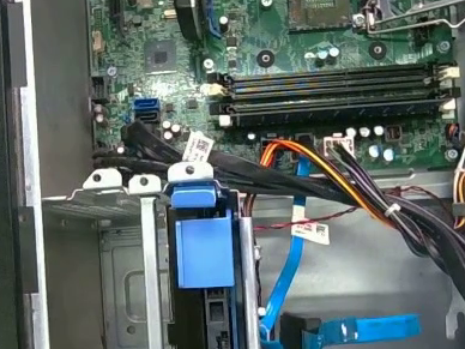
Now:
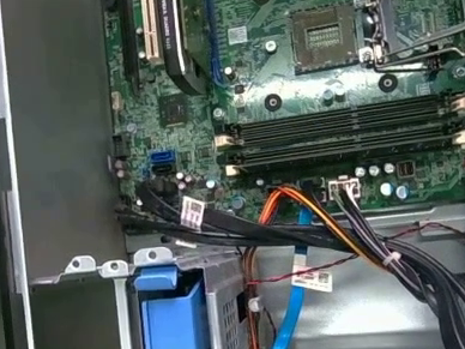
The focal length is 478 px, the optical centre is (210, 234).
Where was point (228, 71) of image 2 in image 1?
[223, 21]
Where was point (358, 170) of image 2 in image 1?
[349, 131]
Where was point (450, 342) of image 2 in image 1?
[462, 281]
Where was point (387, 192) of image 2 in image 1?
[375, 154]
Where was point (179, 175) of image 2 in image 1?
[165, 124]
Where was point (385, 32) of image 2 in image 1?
[379, 0]
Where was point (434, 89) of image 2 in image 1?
[420, 59]
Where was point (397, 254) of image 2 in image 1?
[397, 206]
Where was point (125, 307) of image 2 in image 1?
[152, 229]
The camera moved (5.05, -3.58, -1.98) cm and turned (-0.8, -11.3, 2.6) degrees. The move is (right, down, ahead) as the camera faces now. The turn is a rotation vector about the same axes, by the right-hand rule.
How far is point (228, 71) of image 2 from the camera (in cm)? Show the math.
Same point in image 1: (223, 21)
Lens distortion: small
With the camera's turn undone = (223, 21) rotated by (0.8, 11.3, -2.6) degrees = (309, 5)
Disparity in x = 309 - 228 = 81 px
Pixels from centre = 309 - 210 = 99 px
Depth = (focal length * move right - pixels from centre * move ahead) / disparity = (478 * 5.05 - 99 * (-1.98)) / 81 = (2413.9 - (-196.02)) / 81 = 2609.92 / 81 = 32.2 cm
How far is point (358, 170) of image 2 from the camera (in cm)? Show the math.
Same point in image 1: (349, 131)
Lens distortion: small
With the camera's turn undone = (349, 131) rotated by (0.8, 11.3, -2.6) degrees = (454, 106)
Disparity in x = 454 - 358 = 96 px
Pixels from centre = 454 - 210 = 244 px
Depth = (focal length * move right - pixels from centre * move ahead) / disparity = (478 * 5.05 - 244 * (-1.98)) / 96 = (2413.9 - (-483.12)) / 96 = 2897.02 / 96 = 30.2 cm
